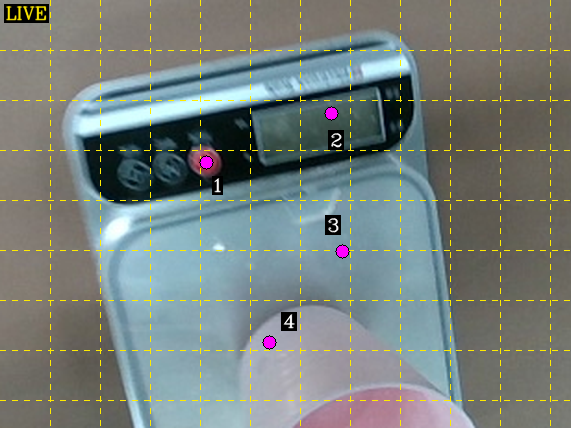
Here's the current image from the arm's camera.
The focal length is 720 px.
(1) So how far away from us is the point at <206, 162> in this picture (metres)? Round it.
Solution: 0.29 m
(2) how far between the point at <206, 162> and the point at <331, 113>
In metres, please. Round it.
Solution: 0.05 m
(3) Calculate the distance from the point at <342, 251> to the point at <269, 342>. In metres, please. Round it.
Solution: 0.05 m
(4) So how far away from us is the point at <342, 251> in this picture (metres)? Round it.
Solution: 0.31 m
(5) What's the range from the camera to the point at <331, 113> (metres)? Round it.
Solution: 0.30 m
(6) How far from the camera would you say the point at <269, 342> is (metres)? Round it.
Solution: 0.29 m
